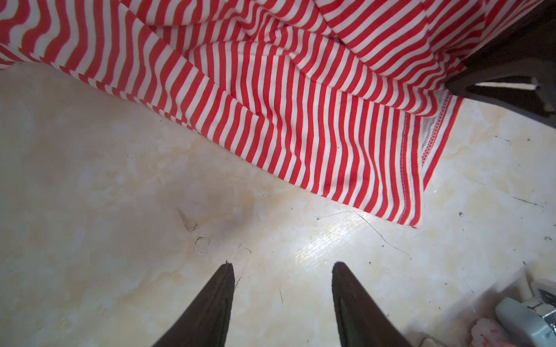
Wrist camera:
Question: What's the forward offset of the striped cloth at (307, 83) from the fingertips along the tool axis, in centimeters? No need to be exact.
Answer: 11 centimeters

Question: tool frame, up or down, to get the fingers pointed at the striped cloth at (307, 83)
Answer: Up

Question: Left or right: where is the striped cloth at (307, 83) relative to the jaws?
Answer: Right

